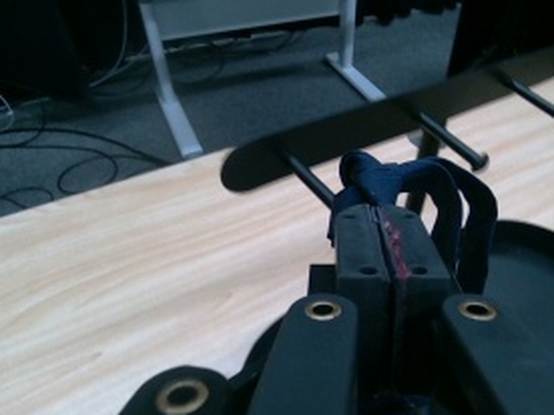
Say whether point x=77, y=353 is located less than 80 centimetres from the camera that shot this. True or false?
True.
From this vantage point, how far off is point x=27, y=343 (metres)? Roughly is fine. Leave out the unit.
0.33
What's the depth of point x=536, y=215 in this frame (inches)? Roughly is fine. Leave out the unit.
15
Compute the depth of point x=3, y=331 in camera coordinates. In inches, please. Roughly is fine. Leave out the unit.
13
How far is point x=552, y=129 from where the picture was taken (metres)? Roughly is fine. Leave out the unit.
0.48
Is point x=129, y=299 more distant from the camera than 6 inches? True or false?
True.
